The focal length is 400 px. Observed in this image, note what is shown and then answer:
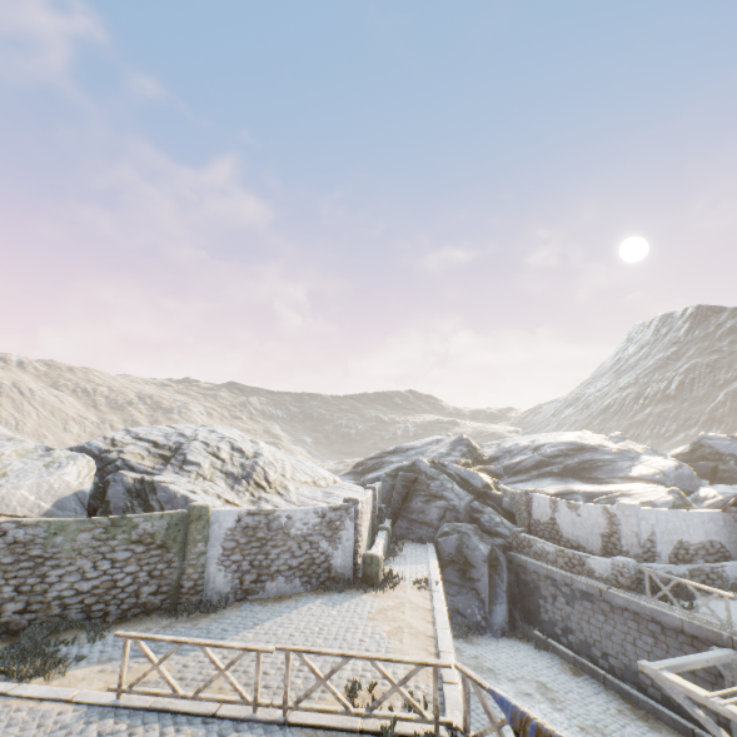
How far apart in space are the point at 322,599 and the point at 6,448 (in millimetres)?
13300

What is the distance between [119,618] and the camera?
12.1m

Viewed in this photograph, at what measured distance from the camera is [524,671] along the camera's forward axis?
15894 millimetres

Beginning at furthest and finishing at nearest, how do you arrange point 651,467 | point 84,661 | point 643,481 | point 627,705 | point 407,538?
point 651,467 > point 643,481 > point 407,538 > point 627,705 > point 84,661

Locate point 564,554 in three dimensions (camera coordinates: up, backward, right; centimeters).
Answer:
(-856, -1826, 894)

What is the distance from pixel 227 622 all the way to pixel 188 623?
1.11 meters

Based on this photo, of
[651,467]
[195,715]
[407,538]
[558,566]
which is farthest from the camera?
[651,467]

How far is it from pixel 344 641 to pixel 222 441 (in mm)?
16695

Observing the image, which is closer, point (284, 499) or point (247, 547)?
point (247, 547)

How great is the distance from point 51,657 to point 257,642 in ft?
15.5

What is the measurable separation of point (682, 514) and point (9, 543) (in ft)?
78.6

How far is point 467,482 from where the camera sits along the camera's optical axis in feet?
83.4

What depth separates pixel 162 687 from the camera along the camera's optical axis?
28.5 feet

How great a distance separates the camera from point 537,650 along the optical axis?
17.6m

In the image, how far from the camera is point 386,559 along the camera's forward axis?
1924cm

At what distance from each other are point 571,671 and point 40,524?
773 inches

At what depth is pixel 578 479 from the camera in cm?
2942

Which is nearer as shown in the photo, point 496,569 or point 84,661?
point 84,661

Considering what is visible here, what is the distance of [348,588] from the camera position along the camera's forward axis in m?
15.1

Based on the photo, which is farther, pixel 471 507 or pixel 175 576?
pixel 471 507

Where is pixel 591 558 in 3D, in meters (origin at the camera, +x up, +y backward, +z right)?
(-8.10, -16.93, 9.40)

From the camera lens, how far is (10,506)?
13037 mm

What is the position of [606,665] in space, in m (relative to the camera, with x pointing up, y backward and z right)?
(-11.36, -15.27, 9.05)
